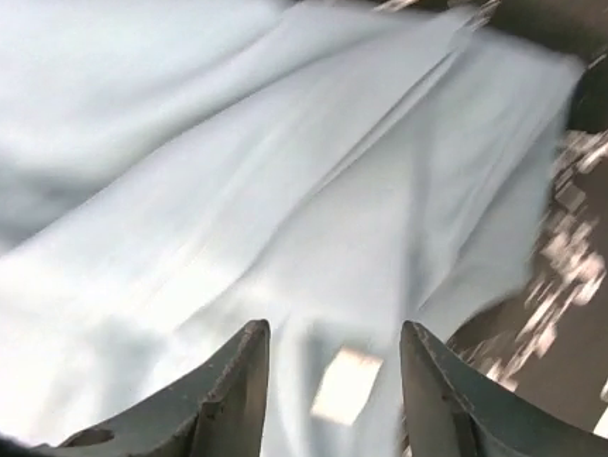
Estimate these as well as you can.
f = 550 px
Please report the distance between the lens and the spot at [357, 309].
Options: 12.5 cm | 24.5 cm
24.5 cm
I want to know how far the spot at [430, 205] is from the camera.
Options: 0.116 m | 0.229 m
0.229 m
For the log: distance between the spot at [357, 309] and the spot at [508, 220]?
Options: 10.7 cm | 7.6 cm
7.6 cm
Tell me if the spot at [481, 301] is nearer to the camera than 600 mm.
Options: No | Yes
Yes
